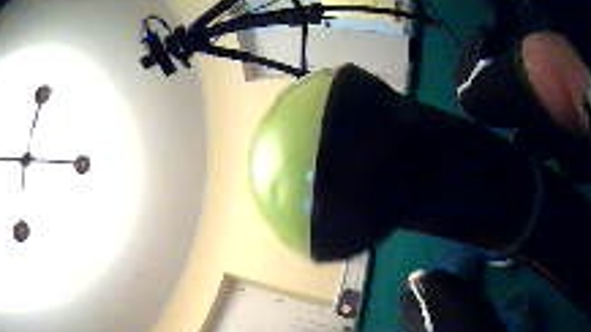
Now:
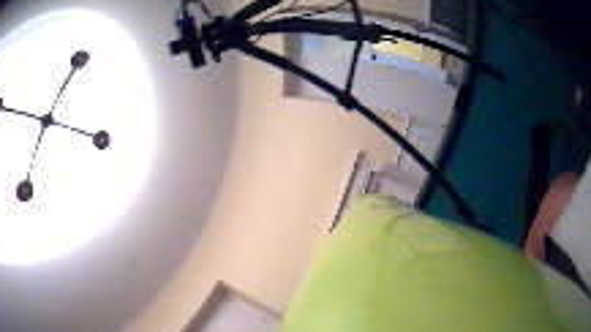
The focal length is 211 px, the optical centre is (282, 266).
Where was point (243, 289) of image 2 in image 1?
[250, 277]
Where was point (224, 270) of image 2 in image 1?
[228, 263]
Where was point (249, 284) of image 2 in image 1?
[254, 270]
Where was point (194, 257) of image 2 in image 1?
[196, 256]
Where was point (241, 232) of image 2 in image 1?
[235, 222]
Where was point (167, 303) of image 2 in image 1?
[181, 306]
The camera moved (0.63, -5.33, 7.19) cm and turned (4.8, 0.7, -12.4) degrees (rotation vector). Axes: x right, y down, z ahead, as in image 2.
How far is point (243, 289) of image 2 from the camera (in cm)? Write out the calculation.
Match in image 1: (250, 277)
Lens distortion: small
Without the rotation = (250, 277) rotated by (-4.8, -0.7, 12.4) degrees = (244, 287)
Disparity in y = 287 - 289 = -2 px, too small to triangulate
Depth ~ 375.3 cm
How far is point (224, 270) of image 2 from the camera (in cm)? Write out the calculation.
Match in image 1: (228, 263)
Lens distortion: small
Without the rotation = (228, 263) rotated by (-4.8, -0.7, 12.4) degrees = (225, 269)
Disparity in x = 225 - 224 = 1 px, too small to triangulate
Depth ~ 379.7 cm
